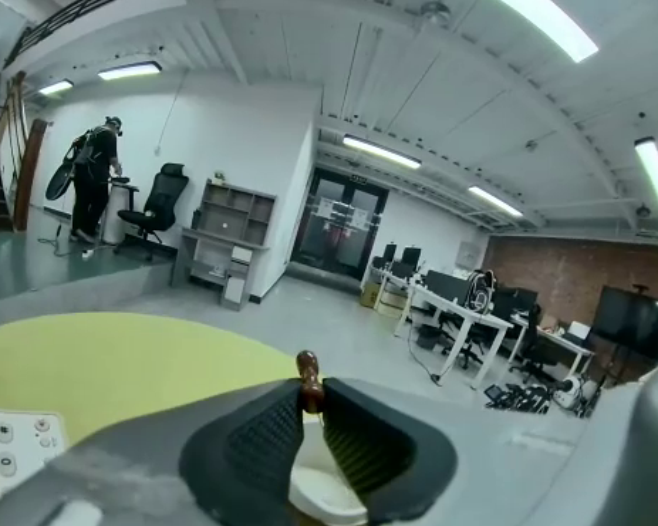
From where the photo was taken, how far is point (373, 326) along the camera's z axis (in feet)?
9.63

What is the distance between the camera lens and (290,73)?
2.06 metres

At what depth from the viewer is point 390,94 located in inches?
81.70

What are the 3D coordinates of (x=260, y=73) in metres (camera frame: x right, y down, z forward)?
(-0.786, -2.390, 2.090)

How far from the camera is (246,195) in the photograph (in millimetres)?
2255

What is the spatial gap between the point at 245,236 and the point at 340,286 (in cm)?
250.1

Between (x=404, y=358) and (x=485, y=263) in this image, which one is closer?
(x=404, y=358)

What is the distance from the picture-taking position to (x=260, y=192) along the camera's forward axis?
2.24 meters

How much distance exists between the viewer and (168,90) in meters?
2.04

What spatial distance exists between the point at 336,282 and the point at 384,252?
44.71 inches

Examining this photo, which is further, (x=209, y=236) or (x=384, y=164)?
(x=384, y=164)

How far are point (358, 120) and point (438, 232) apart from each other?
2698 millimetres

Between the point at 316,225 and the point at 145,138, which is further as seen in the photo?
the point at 316,225

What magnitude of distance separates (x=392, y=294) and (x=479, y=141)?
8.639 ft

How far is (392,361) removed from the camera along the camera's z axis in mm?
2044

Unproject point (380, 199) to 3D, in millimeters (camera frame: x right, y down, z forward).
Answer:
(1058, -1294, 4303)

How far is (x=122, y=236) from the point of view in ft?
6.16

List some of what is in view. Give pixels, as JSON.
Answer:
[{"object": "slim spoon", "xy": [306, 377]}]
